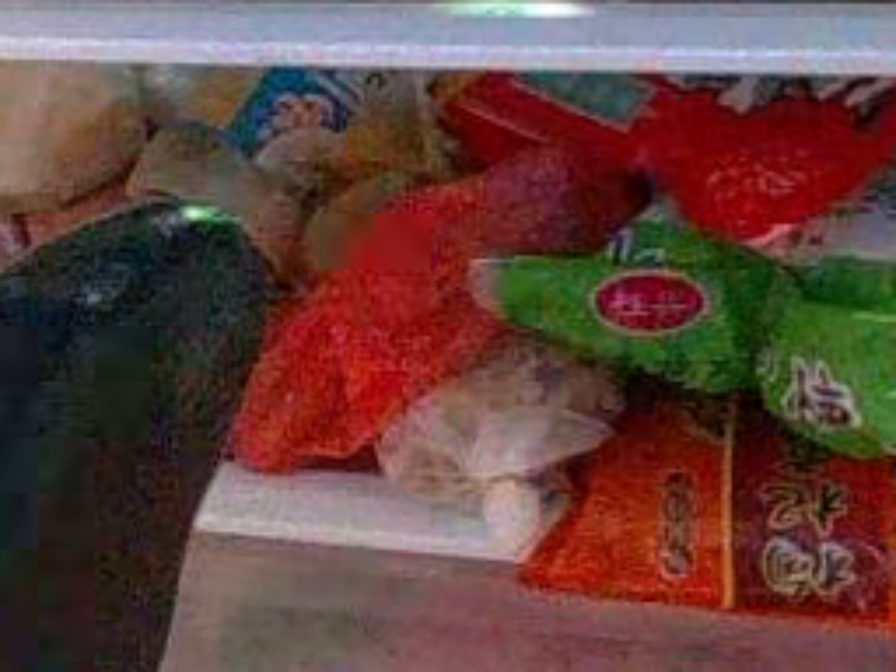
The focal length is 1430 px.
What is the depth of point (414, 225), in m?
0.545
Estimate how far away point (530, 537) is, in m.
0.512
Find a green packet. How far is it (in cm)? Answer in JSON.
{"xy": [670, 306], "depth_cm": 50.0}
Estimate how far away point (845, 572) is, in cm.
49.3
